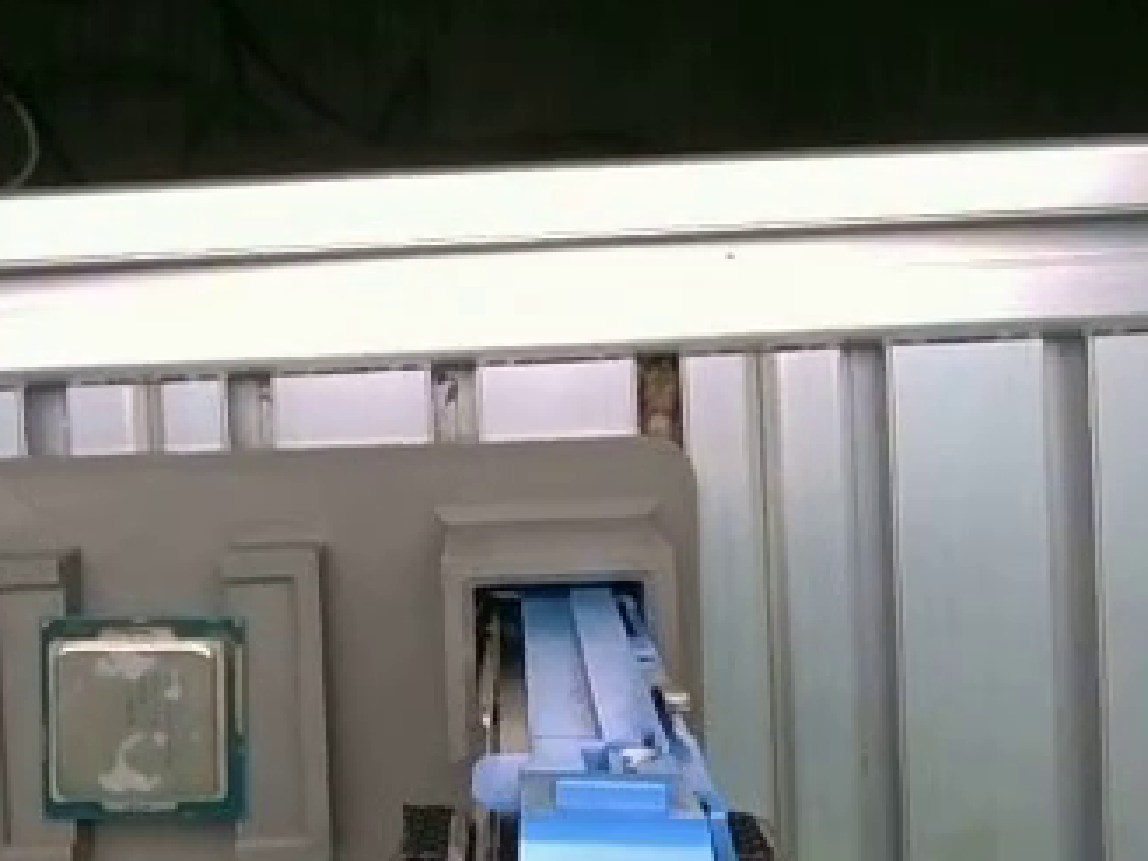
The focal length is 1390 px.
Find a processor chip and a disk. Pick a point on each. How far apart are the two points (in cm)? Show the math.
Processor chip: pixel (138, 722), depth ≈ 25.1 cm
Disk: pixel (603, 789), depth ≈ 14.0 cm
Offset across the image ≈ 8.1 cm
Depth offset = 25.1 − 14.0 = 11.1 cm
Straight-line distance = √(offset across the image² + depth offset²) = √(8.1² + 11.1²) = 13.7 cm
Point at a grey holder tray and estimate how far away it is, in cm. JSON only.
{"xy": [344, 530], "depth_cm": 26.3}
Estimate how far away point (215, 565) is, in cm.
25.8
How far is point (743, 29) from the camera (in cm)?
110.0
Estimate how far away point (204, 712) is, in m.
0.252
